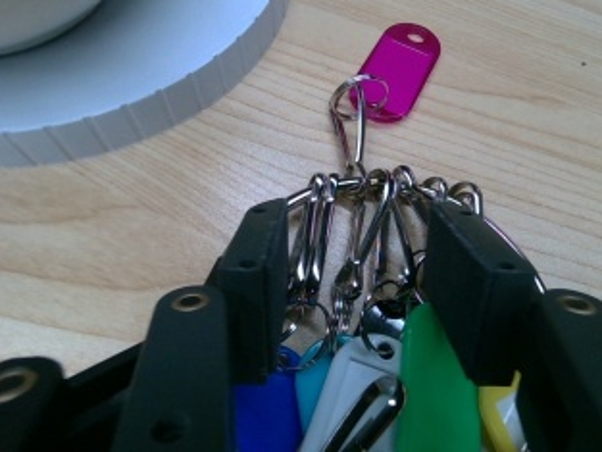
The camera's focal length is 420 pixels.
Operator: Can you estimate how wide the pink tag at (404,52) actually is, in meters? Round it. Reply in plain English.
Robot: The estimated width of the pink tag at (404,52) is 0.02 meters.
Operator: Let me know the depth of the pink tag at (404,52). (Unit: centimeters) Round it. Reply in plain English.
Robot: The camera is separated from the pink tag at (404,52) by 15 centimeters.
